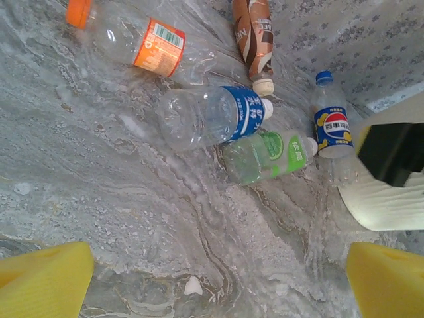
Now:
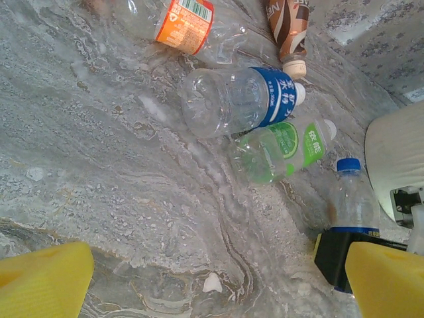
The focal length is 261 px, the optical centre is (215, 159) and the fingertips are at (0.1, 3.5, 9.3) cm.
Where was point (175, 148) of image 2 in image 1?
[154, 161]
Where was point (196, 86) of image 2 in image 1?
[172, 105]
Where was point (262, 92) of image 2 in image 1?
[232, 108]
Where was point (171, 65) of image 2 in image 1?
[149, 87]
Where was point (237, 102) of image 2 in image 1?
[209, 118]
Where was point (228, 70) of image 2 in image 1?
[201, 90]
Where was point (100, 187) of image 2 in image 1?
[84, 199]
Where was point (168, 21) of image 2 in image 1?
[144, 48]
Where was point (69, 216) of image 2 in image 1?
[55, 227]
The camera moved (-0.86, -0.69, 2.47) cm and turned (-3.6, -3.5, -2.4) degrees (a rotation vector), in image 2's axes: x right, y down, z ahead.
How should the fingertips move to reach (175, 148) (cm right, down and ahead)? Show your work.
Match in image 1: (154, 161)
Lens distortion: small
Without the rotation = (154, 161) rotated by (3.6, 3.5, 2.4) degrees = (171, 142)
Disparity in y = 142 - 148 = -6 px, too small to triangulate
Estimated depth ≈ 25.9 cm
Right of the camera = (x - centre x) · depth / focal length = (175 - 215) · 25.9 / 261 = -4.0 cm
Down from the camera = (y - centre y) · depth / focal length = (148 - 159) · 25.9 / 261 = -1.1 cm
Offset = (right, down, depth) - fingertips = (-4.0, -1.1, 25.9) - (0.1, 3.5, 9.3) = (-4.1, -4.6, 16.6) cm
Would closing now pinch that exact spot? no
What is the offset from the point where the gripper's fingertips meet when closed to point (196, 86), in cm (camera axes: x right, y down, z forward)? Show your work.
Match in image 1: (172, 105)
Lens distortion: small
Without the rotation = (172, 105) rotated by (3.6, 3.5, 2.4) degrees = (190, 87)
Disparity in x = 190 - 196 = -6 px, too small to triangulate
Estimated depth ≈ 23.2 cm
Right of the camera = (x - centre x) · depth / focal length = (196 - 215) · 23.2 / 261 = -1.7 cm
Down from the camera = (y - centre y) · depth / focal length = (86 - 159) · 23.2 / 261 = -6.5 cm
Offset = (right, down, depth) - fingertips = (-1.7, -6.5, 23.2) - (0.1, 3.5, 9.3) = (-1.8, -10.0, 13.9) cm
Would closing now pinch that exact spot? no
